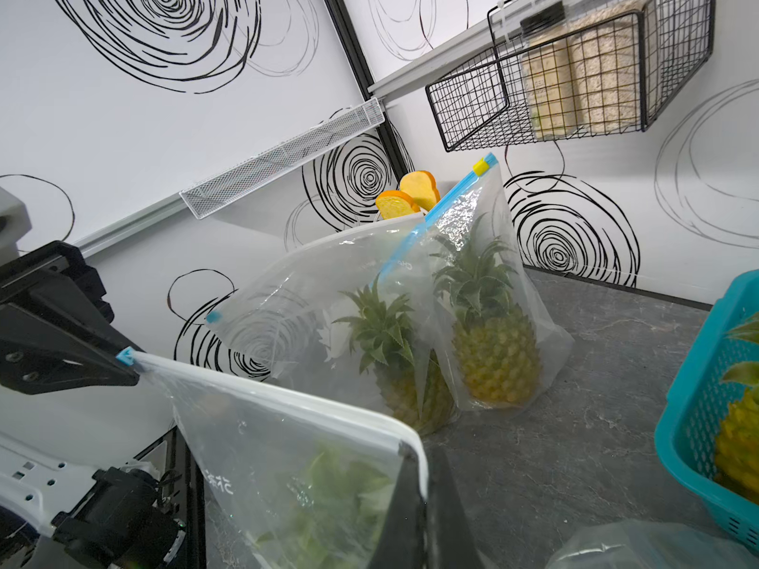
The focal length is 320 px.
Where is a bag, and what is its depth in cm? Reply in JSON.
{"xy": [334, 325], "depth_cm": 37.5}
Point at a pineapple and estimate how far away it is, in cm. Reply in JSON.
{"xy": [495, 346], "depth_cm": 38.5}
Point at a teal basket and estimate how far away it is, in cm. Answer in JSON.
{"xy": [700, 398], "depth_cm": 27.8}
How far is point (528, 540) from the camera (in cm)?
32.4
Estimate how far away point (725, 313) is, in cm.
31.8
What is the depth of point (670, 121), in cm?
40.3
